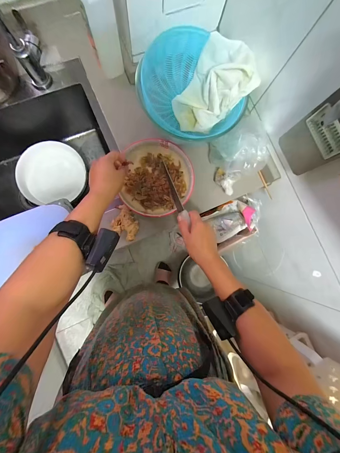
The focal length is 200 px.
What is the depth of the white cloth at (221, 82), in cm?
50.6
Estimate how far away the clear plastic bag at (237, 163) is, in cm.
52.1
